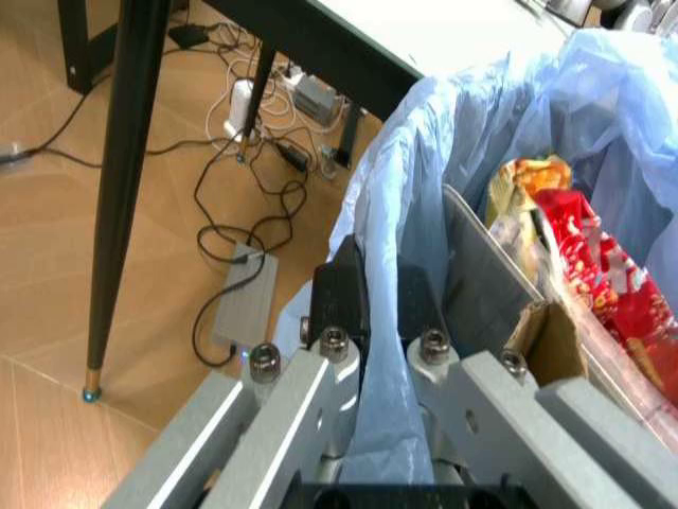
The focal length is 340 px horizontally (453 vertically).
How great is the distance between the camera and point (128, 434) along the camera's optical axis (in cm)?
71.0

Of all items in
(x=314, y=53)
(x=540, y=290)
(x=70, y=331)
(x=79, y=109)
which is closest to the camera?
(x=540, y=290)

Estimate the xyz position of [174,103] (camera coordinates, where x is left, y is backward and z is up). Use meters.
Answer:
(0.597, -1.259, 0.414)

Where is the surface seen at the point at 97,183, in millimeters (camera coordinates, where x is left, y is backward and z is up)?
(679, -970, 147)

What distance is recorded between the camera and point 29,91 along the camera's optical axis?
40.44 inches

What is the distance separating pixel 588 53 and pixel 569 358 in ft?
0.33

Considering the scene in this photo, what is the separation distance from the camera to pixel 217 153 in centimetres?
122.6

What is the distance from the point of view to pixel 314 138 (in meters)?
1.51

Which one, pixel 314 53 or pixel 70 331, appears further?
pixel 70 331

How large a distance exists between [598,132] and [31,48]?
1538mm

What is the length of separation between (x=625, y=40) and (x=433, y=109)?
89 millimetres

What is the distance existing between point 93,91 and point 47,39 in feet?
0.75

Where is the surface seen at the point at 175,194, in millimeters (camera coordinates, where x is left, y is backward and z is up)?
(499, -1059, 136)

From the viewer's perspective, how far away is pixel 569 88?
0.15m

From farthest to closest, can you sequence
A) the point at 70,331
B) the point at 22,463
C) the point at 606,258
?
the point at 70,331, the point at 22,463, the point at 606,258

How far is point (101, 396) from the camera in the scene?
723mm

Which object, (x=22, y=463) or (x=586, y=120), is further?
(x=22, y=463)

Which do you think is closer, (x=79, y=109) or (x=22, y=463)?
(x=22, y=463)

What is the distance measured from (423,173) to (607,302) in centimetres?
8.4

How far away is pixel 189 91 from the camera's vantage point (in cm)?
132.8

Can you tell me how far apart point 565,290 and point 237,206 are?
1103 mm

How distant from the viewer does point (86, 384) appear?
690 mm

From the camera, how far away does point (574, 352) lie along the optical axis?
10.3cm
